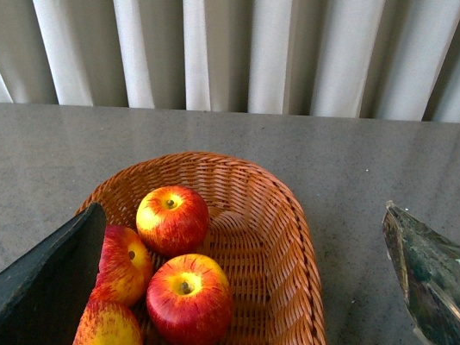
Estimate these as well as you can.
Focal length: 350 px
Distance of the wicker basket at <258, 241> from the gripper fingertips (centimeters)? Digits only. -> 30.0
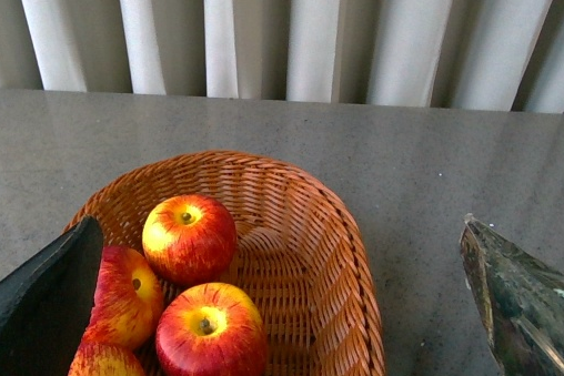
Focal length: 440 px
Distance of the apple at <211, 337> from the gripper fingertips (centimeters)? Digits only. -> 18.5
